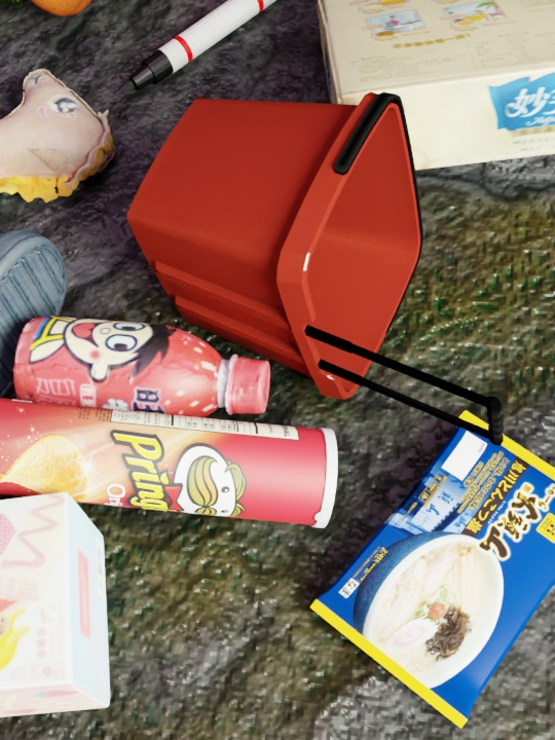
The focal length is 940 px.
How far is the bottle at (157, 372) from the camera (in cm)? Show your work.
Edges: (15, 356), (270, 378)
Actual size ≈ 14.4 cm
Apparent size = √((270 - 15)² + (378 - 356)²) = 256 px
Depth = focal length · actual size / apparent size = 940 · 14.4 / 256 = 52.9 cm
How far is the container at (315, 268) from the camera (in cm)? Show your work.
Edges: (193, 104), (499, 443)
Actual size ≈ 23.6 cm
Apparent size = √((499 - 193)² + (443 - 104)²) = 457 px
Depth = focal length · actual size / apparent size = 940 · 23.6 / 457 = 48.5 cm
